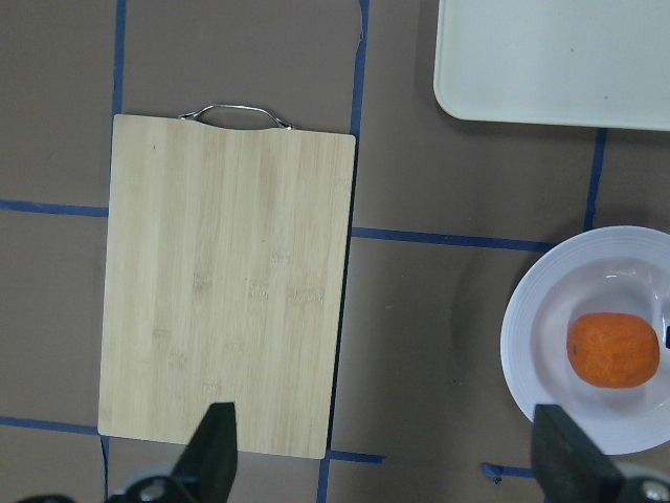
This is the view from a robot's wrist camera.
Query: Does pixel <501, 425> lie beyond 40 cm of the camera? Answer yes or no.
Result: Yes
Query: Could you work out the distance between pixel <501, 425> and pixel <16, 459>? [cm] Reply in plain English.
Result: The straight-line distance between pixel <501, 425> and pixel <16, 459> is 53.1 cm.
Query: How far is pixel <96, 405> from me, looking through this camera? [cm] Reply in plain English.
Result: Pixel <96, 405> is at a depth of 52.2 cm.
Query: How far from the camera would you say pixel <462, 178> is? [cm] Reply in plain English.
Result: In this image, the depth of pixel <462, 178> is roughly 48.4 cm.
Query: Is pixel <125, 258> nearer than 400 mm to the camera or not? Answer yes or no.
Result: No
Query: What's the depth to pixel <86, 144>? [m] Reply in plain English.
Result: Relative to the camera, pixel <86, 144> sits at a depth of 0.493 m.
